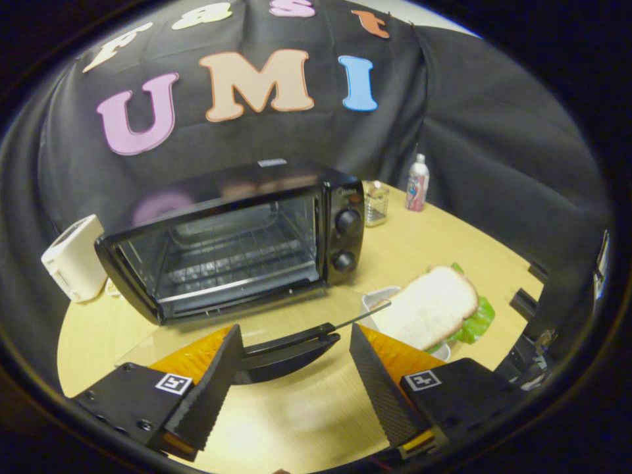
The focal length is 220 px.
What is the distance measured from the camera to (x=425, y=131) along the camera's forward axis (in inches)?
33.52

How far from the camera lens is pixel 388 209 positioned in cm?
61.9

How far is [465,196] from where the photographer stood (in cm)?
82.8

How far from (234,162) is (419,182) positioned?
56.3cm

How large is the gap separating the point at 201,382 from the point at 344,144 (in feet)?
2.75

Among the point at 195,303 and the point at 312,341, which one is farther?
the point at 195,303

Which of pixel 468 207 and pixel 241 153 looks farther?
pixel 468 207

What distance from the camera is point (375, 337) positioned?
0.12 meters

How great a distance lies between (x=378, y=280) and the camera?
0.36 meters

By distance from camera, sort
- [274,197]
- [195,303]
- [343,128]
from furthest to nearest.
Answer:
[343,128], [195,303], [274,197]

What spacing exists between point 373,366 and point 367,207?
46.7cm

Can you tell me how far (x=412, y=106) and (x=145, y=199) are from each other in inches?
41.98

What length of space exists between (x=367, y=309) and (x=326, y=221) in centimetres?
13.5

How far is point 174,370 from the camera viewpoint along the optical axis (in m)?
0.07

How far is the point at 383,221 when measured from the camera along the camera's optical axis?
54.1 cm

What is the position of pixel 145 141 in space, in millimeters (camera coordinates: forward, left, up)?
(439, 513, 351)

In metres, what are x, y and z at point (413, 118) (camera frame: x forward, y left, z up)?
(0.785, -0.468, 0.638)

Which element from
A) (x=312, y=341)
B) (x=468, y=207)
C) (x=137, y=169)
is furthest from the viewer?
(x=468, y=207)

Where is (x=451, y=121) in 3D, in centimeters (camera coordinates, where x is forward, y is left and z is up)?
(70.2, -64.1, 61.6)

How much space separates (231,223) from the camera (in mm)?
432

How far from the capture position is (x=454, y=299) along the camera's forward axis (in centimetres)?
18.8

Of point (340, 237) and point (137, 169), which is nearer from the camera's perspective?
point (340, 237)

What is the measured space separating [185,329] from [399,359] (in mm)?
311
